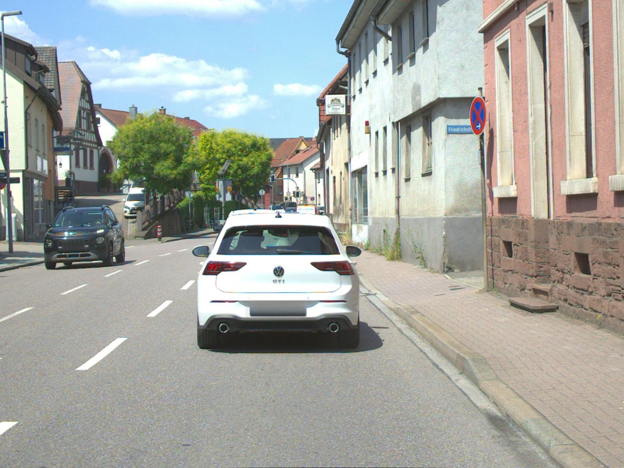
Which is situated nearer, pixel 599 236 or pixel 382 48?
pixel 599 236

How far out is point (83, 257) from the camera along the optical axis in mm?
35238

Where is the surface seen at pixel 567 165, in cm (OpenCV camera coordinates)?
(304, -82, 1589)

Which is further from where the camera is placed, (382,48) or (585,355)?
(382,48)

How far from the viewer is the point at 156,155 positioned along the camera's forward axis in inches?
3063

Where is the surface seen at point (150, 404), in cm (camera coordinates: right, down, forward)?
(-127, 133, 1049)

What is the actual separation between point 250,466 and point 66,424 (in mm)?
2116

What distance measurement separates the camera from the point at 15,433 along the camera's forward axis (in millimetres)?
9032

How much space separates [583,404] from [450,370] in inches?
116

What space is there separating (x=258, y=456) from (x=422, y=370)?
4453mm

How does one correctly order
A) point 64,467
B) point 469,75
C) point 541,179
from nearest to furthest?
1. point 64,467
2. point 541,179
3. point 469,75

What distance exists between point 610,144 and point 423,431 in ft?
18.8

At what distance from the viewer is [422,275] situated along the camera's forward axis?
25723 mm

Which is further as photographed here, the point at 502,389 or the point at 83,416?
the point at 502,389

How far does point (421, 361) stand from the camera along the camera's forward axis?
1323 centimetres

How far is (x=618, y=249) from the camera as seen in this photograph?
13521 millimetres

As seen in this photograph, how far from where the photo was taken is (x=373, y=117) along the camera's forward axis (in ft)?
142

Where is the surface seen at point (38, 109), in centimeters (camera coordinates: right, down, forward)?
(-1210, -549, 5927)

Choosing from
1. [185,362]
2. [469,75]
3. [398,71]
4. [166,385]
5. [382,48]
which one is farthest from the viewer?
[382,48]

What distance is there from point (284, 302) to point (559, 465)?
5892 mm

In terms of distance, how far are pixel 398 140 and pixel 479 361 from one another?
80.1ft

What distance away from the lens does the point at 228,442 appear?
8732mm

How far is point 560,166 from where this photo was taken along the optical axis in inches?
675
